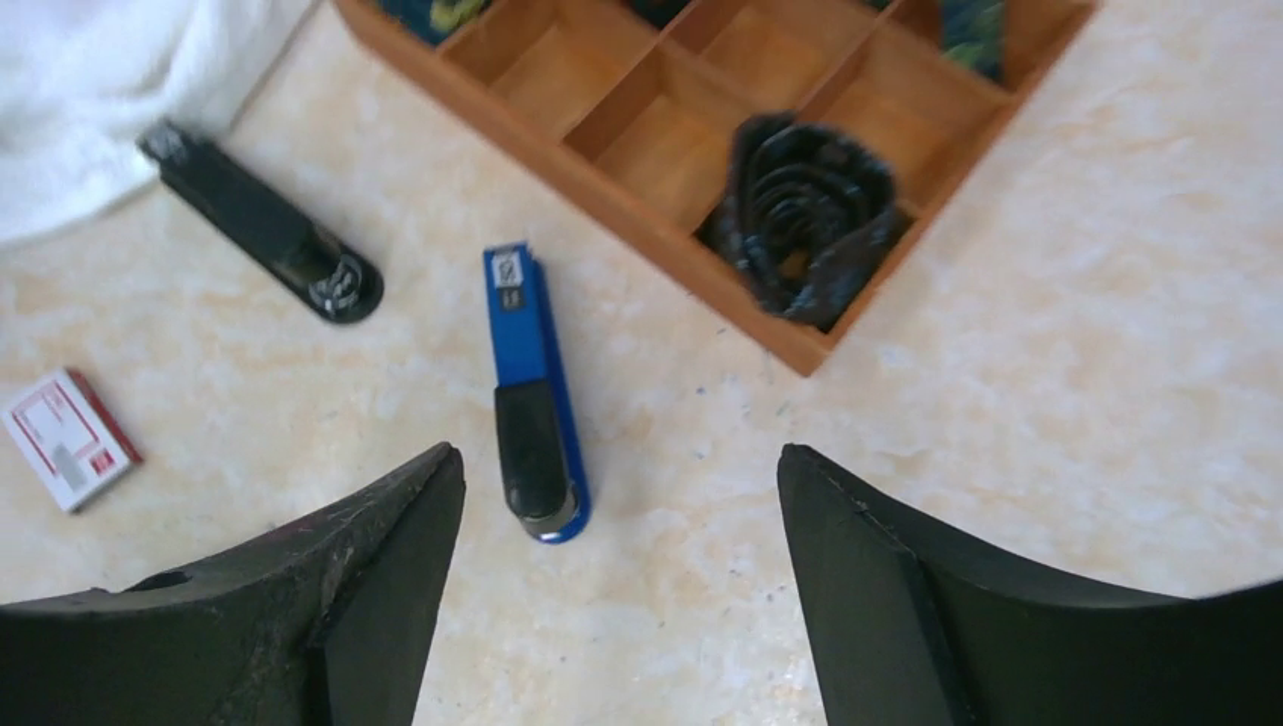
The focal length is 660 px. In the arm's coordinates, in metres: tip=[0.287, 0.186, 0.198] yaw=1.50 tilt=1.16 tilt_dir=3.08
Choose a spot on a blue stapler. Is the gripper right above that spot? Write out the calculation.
Blue stapler: pixel (540, 460)
Where the gripper would land: (636, 516)
Gap right in the picture ≈ -0.041 m
Gap up in the picture ≈ 0.020 m
Picture right, in the arm's axes = (cos(yaw), sin(yaw)) = (cos(1.50), sin(1.50)) = (0.071, 0.997)
Picture up, in the arm's axes = (-sin(yaw), cos(yaw)) = (-0.997, 0.071)
Move = gap right × picture right + gap up × picture up = -0.041 × (0.071, 0.997) + 0.020 × (-0.997, 0.071) = (-0.023, -0.039) m
New position = tip + move = (0.287, 0.186) + (-0.023, -0.039) = (0.264, 0.147) m
Distance to move = √((-0.023)² + (-0.039)²) = 0.045 m
Lined up (within 0.02 m)? 0.045 ≥ 0.02, so no
